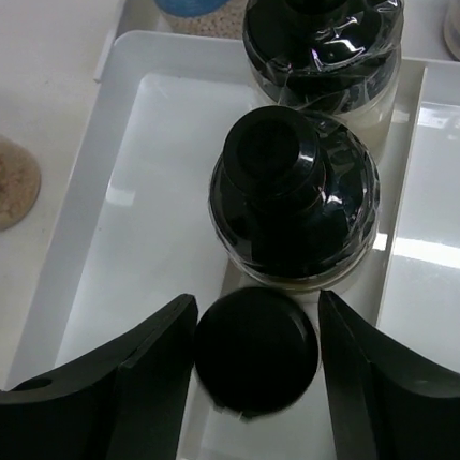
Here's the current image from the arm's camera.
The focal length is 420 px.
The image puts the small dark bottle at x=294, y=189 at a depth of eleven centimetres.
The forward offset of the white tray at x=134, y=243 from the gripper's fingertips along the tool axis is nine centimetres.
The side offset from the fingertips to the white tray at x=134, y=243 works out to eight centimetres to the left.
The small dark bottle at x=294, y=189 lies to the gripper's right.
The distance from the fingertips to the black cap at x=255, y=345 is two centimetres.
